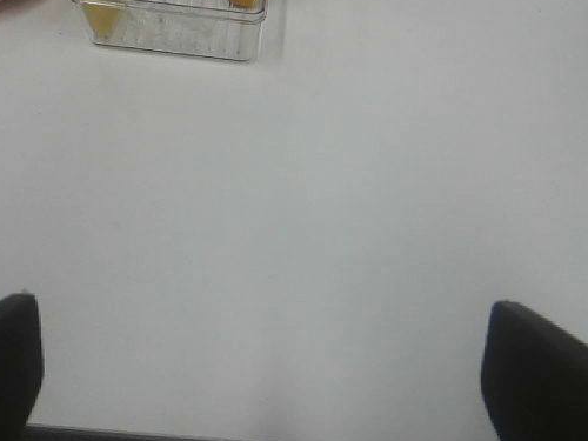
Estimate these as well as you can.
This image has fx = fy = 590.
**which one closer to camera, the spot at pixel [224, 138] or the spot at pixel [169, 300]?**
The spot at pixel [169, 300]

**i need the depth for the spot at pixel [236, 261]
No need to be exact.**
35 centimetres

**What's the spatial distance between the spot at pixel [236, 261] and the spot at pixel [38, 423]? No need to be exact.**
13 centimetres

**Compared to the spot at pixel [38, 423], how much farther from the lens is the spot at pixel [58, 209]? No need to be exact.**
5 centimetres

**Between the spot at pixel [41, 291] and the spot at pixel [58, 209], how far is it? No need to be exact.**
5 centimetres

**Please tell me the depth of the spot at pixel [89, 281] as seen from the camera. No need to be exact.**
33 centimetres

